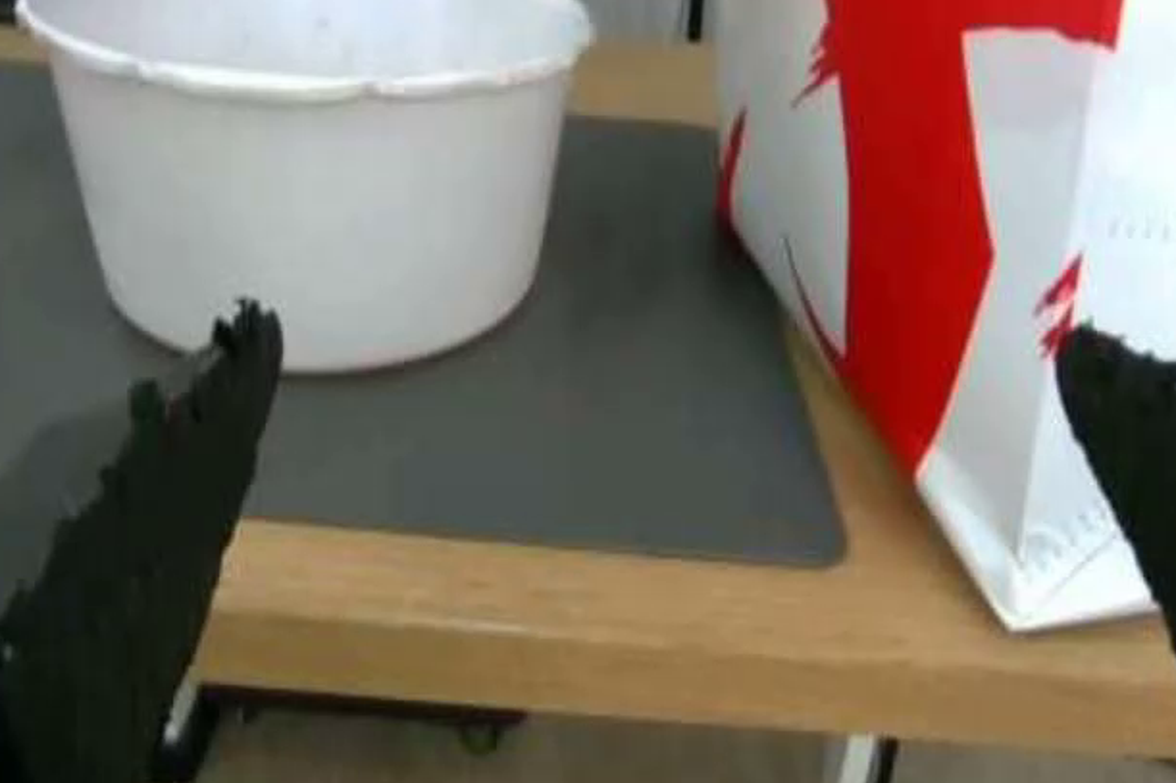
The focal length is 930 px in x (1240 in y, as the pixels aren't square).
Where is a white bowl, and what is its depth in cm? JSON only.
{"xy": [316, 131], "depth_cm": 30.5}
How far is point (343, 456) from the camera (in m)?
0.323
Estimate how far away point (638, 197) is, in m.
0.533
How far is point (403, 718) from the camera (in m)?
1.333
